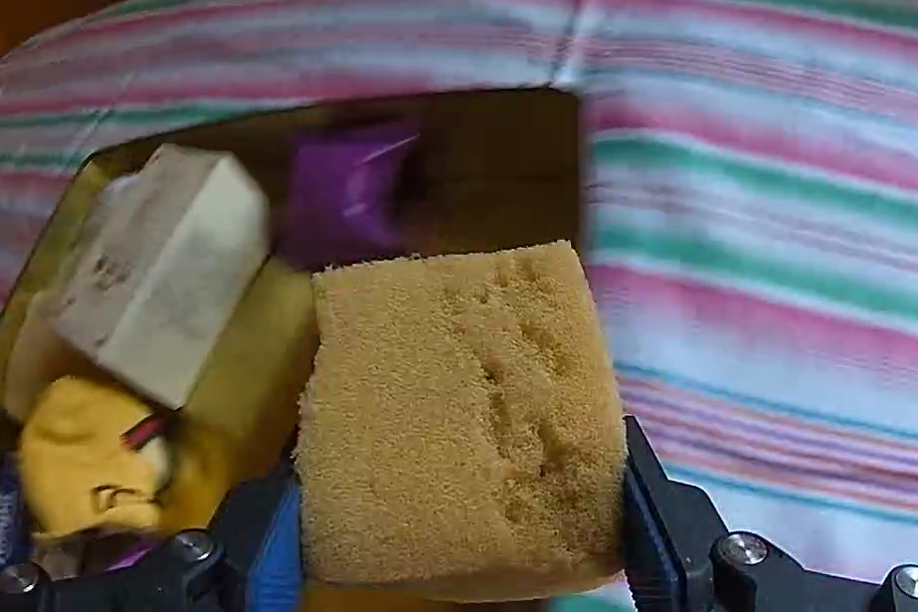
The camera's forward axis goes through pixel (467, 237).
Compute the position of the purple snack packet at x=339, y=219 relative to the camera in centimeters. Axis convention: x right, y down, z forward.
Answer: (-4.8, -1.7, 23.0)
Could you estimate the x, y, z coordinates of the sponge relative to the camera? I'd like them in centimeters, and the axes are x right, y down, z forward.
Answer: (-0.1, 3.0, 10.5)
